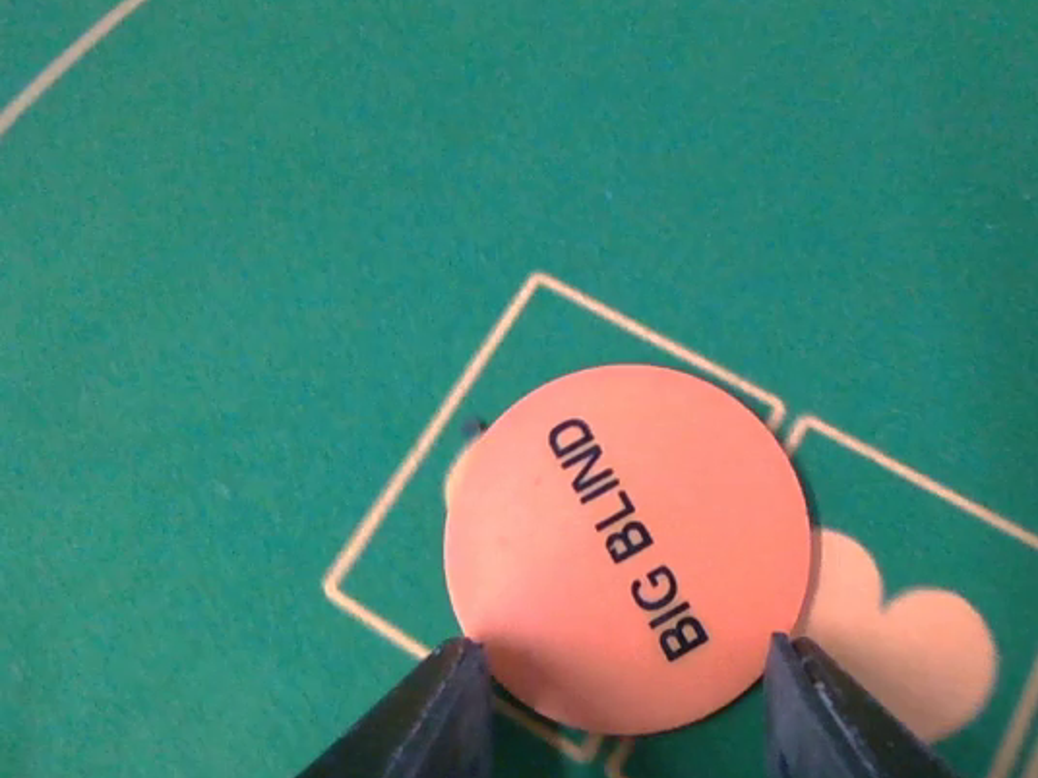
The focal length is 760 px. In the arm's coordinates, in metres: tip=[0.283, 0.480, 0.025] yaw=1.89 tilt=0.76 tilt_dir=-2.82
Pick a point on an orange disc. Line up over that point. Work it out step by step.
Orange disc: at (630, 552)
Where the gripper would land: (628, 684)
Gap right in the picture ≈ 0.000 m
Gap up in the picture ≈ 0.016 m
Picture right, in the arm's axes = (cos(yaw), sin(yaw)) = (cos(1.89), sin(1.89)) = (-0.314, 0.949)
Picture up, in the arm's axes = (-sin(yaw), cos(yaw)) = (-0.949, -0.314)
Move = gap right × picture right + gap up × picture up = 0.000 × (-0.314, 0.949) + 0.016 × (-0.949, -0.314) = (-0.015, -0.005) m
Target = tip + move = (0.283, 0.480) + (-0.015, -0.005) = (0.268, 0.475) m
Length of the move = √((-0.015)² + (-0.005)²) = 0.016 m
Lined up before the move (within 0.02 m)? 0.016 < 0.02, so yes
